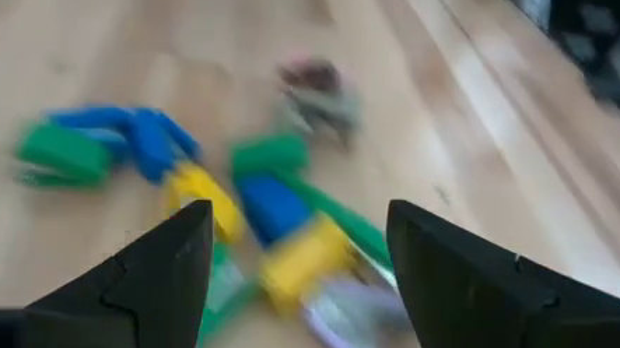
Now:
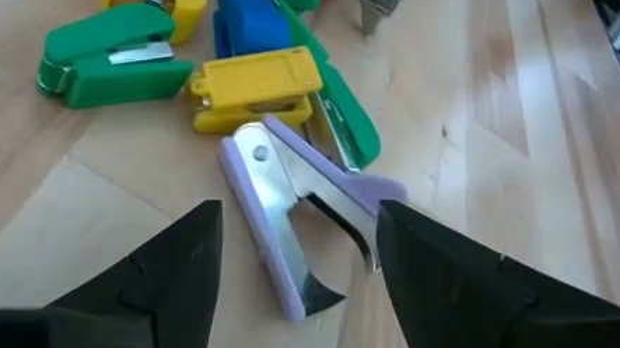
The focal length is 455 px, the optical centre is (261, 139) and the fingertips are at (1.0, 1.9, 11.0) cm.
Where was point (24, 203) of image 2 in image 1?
out of view
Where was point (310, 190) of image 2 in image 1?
[380, 322]
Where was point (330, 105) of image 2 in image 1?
[359, 241]
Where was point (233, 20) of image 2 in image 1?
[261, 215]
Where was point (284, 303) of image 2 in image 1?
out of view
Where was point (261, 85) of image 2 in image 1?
[310, 263]
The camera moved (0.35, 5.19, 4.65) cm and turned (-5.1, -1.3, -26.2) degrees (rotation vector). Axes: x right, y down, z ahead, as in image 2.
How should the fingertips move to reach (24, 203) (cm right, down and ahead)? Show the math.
Match in image 1: out of view, so can't triangulate
Depth by eye ≈ 10.1 cm
Right of the camera = (x - centre x) × depth / focal length = (24 - 261) × 10.1 / 455 = -5.3 cm
Down from the camera = (y - centre y) × depth / focal length = (203 - 139) × 10.1 / 455 = 1.4 cm
From the fingertips = (right, down, depth) - fingertips = (-5.3, 1.4, 10.1) - (1.0, 1.9, 11.0) = (-6.3, -0.5, -0.9) cm
Between the fingers? no
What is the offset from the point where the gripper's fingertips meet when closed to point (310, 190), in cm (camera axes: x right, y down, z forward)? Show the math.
Match in image 1: (380, 322)
Lens distortion: small
With the camera's turn undone = (380, 322) rotated by (5.1, 1.3, 26.2) degrees = (305, 313)
Shift in y = 313 - 190 = 123 px
Pixels from centre = 313 - 139 = 174 px
Depth = (focal length × move down - pixels from centre × move ahead) / shift = (455 × 5.19 - 174 × 4.65) / 123 = (2361.45 - 809.1) / 123 = 1552.35 / 123 = 12.6 cm
Right of the camera = (x - centre x) × depth / focal length = (310 - 261) × 12.6 / 455 = 1.4 cm
Down from the camera = (y - centre y) × depth / focal length = (190 - 139) × 12.6 / 455 = 1.4 cm
From the fingertips = (right, down, depth) - fingertips = (1.4, 1.4, 12.6) - (1.0, 1.9, 11.0) = (0.4, -0.5, 1.6) cm
Between the fingers? no
